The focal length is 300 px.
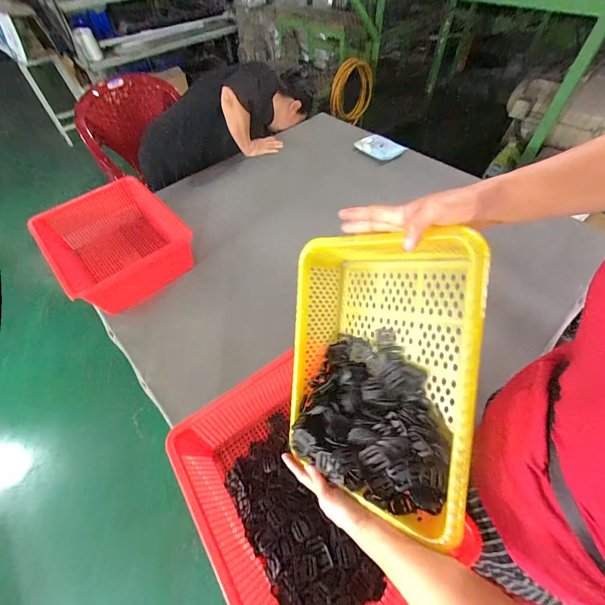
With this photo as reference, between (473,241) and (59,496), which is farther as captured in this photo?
(59,496)

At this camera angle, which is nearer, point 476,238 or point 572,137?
point 476,238

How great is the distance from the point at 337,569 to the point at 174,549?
0.87 m

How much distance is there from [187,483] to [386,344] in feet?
1.19

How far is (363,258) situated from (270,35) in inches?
98.16

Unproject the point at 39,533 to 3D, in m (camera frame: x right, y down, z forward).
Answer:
(-0.929, 0.818, 1.044)

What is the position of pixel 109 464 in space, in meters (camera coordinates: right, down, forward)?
(-0.756, 0.635, 1.155)

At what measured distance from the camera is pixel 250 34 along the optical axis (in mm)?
2080

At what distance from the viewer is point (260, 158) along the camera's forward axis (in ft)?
3.82

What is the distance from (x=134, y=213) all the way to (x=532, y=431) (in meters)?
1.08

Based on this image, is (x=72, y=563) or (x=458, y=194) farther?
(x=72, y=563)

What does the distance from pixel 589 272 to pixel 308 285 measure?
733mm

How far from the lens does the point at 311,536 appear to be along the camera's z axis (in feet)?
1.53

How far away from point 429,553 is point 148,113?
1.80m

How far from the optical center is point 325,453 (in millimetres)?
421

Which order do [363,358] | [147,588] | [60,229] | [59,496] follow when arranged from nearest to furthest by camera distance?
[363,358], [60,229], [147,588], [59,496]

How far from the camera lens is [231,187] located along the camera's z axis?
1.16m

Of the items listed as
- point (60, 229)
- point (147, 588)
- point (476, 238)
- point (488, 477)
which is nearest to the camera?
point (476, 238)

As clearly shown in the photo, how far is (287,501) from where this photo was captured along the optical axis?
1.620ft

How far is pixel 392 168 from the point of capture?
46.70 inches

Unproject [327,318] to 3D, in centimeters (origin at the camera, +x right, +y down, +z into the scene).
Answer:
(4.3, 2.7, 49.6)

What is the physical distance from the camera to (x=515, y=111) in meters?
1.80

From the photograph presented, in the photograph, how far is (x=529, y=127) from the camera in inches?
69.08
